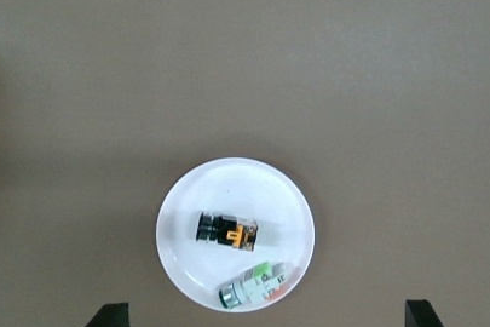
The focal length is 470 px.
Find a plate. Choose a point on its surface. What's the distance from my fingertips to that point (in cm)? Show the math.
Where the fingertips would meet: pixel (267, 310), depth ≈ 16.4 cm
Plate: pixel (179, 239), depth ≈ 55.6 cm
Ahead = object depth − fingertip depth = 55.6 − 16.4 = 39.2 cm
Right of the fingertips ≈ -13.0 cm
Down from the fingertips ≈ 5.8 cm
Straight-line distance = √(ahead² + right² + down²) = √(39.2² + (-13.0)² + 5.8²) = 41.7 cm
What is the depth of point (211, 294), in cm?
55.7
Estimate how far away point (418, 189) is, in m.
0.559
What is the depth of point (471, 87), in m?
0.549
